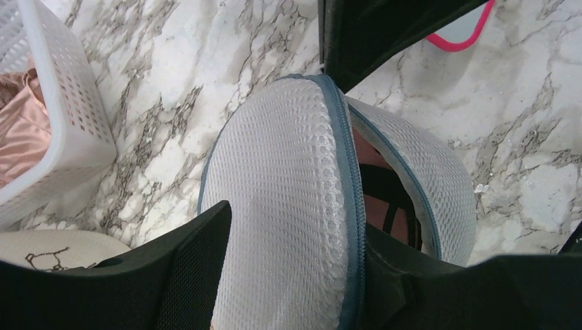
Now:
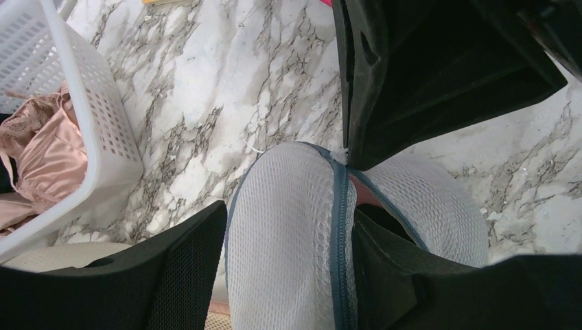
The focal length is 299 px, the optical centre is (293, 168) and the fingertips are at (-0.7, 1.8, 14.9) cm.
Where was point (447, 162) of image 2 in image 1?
[434, 135]
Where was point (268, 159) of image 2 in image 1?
[242, 114]
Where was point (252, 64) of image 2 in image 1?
[233, 43]
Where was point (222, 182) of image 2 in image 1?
[200, 163]
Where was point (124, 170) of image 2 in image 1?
[94, 149]
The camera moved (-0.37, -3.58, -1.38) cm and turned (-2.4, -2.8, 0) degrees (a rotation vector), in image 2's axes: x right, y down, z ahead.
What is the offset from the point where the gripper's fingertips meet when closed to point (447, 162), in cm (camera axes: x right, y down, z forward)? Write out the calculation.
In image 1: (434, 135)
Lens distortion: small
With the camera's turn undone = (434, 135) rotated by (2.4, 2.8, 0) degrees = (453, 121)
Parallax in y = 121 - 162 = -41 px
Pixels from centre = 121 - 168 = -47 px
Depth = (focal length * move down - pixels from centre * move ahead) / parallax = (299 * (-3.58) - (-47) * (-1.38)) / (-41) = (-1070.42 - 64.86) / (-41) = -1135.28 / (-41) = 27.7 cm
Right of the camera ~ 14.5 cm
Down from the camera ~ -0.6 cm
Offset = (right, down, depth) - fingertips = (14.5, -0.6, 27.7) - (-0.7, 1.8, 14.9) = (15.2, -2.4, 12.8) cm
Between the fingers? no
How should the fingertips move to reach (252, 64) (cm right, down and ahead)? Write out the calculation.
In image 1: (233, 43)
Lens distortion: small
With the camera's turn undone = (233, 43) rotated by (2.4, 2.8, 0) degrees = (247, 29)
Parallax in y = 29 - 64 = -35 px
Pixels from centre = 29 - 168 = -139 px
Depth = (focal length * move down - pixels from centre * move ahead) / parallax = (299 * (-3.58) - (-139) * (-1.38)) / (-35) = (-1070.42 - 191.82) / (-35) = -1262.24 / (-35) = 36.1 cm
Right of the camera = (x - centre x) * depth / focal length = (252 - 293) * 36.1 / 299 = -5.0 cm
Down from the camera = (y - centre y) * depth / focal length = (64 - 168) * 36.1 / 299 = -12.6 cm
Offset = (right, down, depth) - fingertips = (-5.0, -12.6, 36.1) - (-0.7, 1.8, 14.9) = (-4.3, -14.4, 21.2) cm
Between the fingers? no
